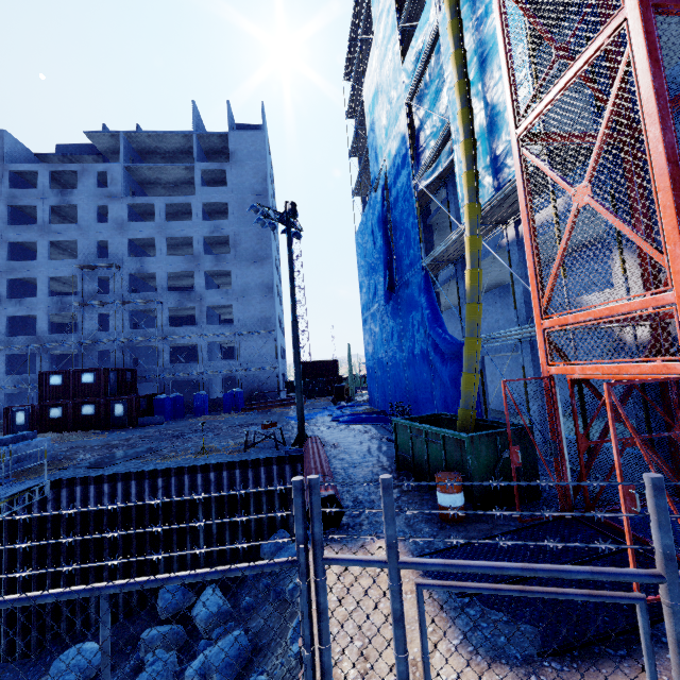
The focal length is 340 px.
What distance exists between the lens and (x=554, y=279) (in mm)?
6395

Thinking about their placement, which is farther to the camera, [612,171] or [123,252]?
[123,252]

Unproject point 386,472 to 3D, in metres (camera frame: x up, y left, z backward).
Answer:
(-4.10, -1.43, -10.53)

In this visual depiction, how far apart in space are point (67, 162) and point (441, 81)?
4991 centimetres

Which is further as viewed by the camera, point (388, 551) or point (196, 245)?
point (196, 245)

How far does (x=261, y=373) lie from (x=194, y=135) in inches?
1137

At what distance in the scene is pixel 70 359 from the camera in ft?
141

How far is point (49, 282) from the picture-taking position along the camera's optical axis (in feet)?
119

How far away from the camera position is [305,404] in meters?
38.2

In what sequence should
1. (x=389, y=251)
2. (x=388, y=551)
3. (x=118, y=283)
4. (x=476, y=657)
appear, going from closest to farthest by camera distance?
(x=388, y=551), (x=476, y=657), (x=389, y=251), (x=118, y=283)

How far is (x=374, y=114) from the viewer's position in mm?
22375

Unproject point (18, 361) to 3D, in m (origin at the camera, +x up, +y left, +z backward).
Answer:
(-2.37, 35.01, -37.03)

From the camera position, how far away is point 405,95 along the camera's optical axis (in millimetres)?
16328

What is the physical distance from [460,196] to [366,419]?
45.9 ft

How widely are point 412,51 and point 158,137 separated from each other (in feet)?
121

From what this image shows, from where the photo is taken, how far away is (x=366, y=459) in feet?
41.5

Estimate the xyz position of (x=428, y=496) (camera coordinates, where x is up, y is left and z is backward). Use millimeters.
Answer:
(-3932, -2226, -8531)

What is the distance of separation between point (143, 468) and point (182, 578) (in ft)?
49.2

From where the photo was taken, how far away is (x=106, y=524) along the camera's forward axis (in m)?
13.1

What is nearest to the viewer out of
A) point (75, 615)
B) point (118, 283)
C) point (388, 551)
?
point (388, 551)

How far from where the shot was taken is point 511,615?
14.1 feet

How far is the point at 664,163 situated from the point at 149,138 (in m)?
49.3
